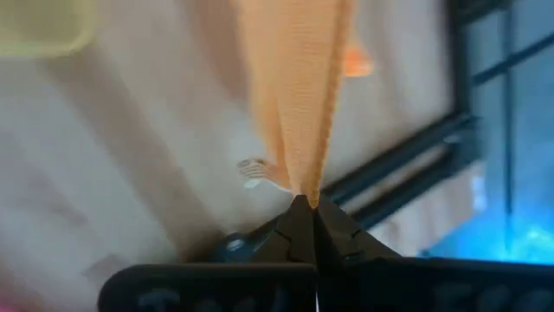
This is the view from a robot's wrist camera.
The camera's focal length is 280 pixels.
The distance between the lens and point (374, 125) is 31.6 cm.
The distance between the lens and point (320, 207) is 9.2 cm.
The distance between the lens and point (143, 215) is 24.9 cm.
